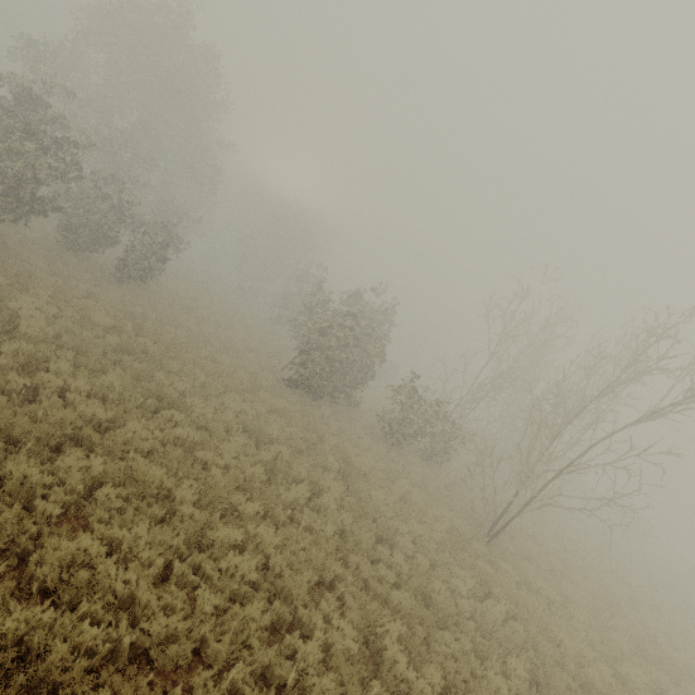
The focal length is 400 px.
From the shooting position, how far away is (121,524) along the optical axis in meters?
6.30

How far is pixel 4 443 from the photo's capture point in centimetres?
649

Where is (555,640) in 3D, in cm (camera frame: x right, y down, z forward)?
(534, 755, 1027)

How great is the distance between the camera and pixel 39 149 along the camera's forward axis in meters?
15.1

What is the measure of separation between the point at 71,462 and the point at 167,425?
3.12 metres

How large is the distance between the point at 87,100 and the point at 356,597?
34.8 metres

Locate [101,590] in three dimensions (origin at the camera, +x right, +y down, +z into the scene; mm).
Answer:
(-3113, 3085, 4959)

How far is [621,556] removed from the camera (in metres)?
26.5

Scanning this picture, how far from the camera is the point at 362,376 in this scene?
22.0 m

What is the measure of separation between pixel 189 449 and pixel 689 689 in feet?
54.1

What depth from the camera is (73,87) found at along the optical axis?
25.8m

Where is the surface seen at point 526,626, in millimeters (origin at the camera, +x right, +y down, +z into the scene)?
(4656, 7282, 10398)

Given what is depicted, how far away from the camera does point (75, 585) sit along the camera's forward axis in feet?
15.5

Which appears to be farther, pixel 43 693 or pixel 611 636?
pixel 611 636

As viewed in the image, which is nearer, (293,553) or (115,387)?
(293,553)

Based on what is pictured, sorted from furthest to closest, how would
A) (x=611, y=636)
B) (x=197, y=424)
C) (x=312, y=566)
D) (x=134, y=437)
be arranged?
(x=611, y=636)
(x=197, y=424)
(x=134, y=437)
(x=312, y=566)

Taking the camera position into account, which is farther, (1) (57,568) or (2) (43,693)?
(1) (57,568)

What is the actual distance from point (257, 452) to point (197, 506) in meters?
3.68

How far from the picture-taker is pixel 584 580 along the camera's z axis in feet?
52.8

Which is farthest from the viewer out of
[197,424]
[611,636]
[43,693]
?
[611,636]

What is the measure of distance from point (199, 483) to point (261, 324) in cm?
2837
